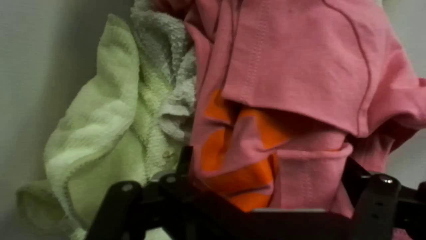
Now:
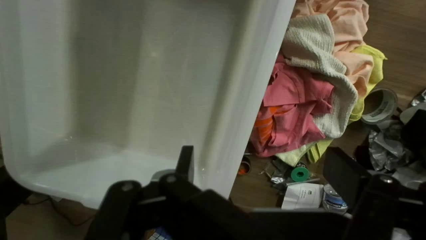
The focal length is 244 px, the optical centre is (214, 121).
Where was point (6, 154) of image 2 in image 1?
out of view
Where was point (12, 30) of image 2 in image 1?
out of view
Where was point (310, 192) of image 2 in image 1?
out of view
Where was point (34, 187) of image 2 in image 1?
out of view
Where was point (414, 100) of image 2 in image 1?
out of view
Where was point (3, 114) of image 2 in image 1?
out of view
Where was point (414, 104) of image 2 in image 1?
out of view
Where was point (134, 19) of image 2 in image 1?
out of view
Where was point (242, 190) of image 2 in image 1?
out of view
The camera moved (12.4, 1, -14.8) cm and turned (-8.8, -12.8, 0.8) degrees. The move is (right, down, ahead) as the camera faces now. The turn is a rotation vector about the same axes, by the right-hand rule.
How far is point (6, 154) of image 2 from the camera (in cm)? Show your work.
Match in image 1: out of view, so can't triangulate
Depth ≈ 28.3 cm
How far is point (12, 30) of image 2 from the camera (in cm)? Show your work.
Match in image 1: out of view, so can't triangulate
Depth ≈ 23.8 cm
